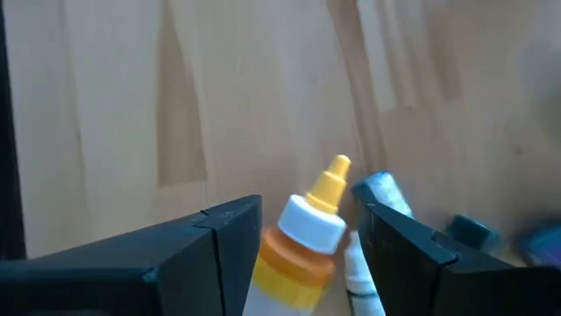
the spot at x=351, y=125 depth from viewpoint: 14.1 centimetres
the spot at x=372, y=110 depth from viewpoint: 13.9 centimetres
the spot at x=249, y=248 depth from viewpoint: 8.3 centimetres
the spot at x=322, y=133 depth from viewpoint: 14.4 centimetres
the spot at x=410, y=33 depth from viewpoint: 13.6 centimetres
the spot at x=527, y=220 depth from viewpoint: 12.4 centimetres
